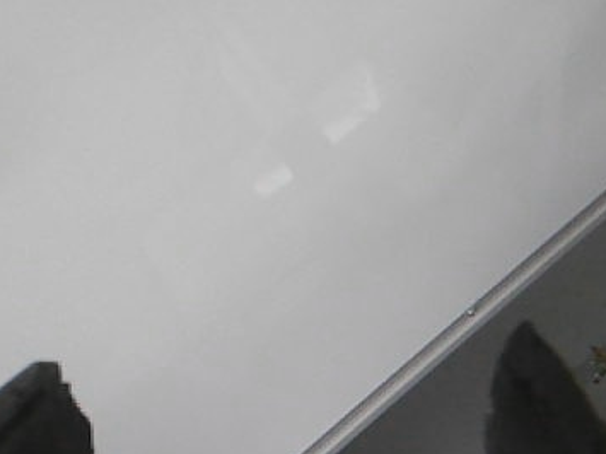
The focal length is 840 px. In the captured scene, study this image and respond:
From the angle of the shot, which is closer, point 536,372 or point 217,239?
point 536,372

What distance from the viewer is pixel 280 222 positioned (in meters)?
0.370

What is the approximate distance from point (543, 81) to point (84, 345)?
253mm

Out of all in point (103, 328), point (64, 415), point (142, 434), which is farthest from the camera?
point (142, 434)

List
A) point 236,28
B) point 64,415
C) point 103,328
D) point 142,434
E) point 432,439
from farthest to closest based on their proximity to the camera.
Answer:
point 432,439, point 142,434, point 103,328, point 236,28, point 64,415

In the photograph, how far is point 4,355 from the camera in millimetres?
327

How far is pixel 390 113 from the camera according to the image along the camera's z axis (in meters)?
0.376

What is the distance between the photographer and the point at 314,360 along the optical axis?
16.57 inches

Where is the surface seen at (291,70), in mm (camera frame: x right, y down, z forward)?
(-5, -63, 340)

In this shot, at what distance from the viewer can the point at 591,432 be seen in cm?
9.4

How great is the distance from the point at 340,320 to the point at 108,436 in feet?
0.408

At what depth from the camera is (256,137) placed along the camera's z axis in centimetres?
34.4

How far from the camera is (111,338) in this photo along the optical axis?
0.349 meters

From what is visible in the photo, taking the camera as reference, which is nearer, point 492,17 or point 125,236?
point 125,236

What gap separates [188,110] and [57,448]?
0.762ft

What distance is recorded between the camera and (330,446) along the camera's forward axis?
451 millimetres

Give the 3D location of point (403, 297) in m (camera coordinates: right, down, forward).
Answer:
(0.052, 0.037, 0.437)

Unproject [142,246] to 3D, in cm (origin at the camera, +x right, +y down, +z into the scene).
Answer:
(-6.5, 0.8, 33.8)

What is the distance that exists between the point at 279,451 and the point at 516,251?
6.71 inches

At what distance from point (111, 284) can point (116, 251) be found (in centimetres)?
1.4

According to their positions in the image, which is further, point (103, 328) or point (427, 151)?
point (427, 151)

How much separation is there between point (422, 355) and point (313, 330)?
8.6cm

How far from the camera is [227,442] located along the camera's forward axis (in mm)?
412
